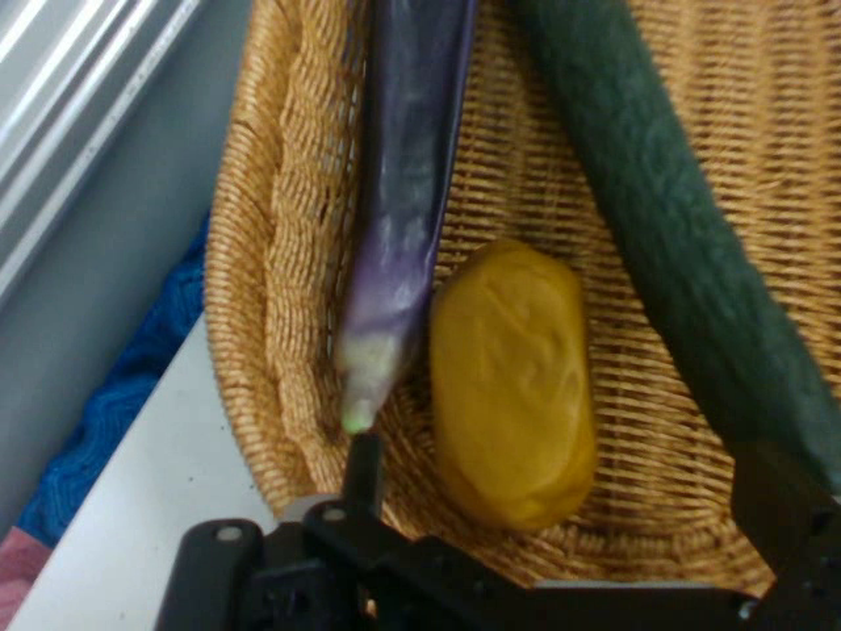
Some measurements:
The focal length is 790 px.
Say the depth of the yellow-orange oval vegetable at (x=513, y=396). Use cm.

24.4 centimeters

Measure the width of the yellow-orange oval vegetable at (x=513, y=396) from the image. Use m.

0.050 meters

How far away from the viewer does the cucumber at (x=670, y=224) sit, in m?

0.240 meters

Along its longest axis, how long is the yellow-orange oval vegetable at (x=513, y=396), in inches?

3.8 inches

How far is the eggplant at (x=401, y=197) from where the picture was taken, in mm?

278 millimeters

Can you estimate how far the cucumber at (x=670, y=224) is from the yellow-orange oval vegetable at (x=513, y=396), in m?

0.070 meters

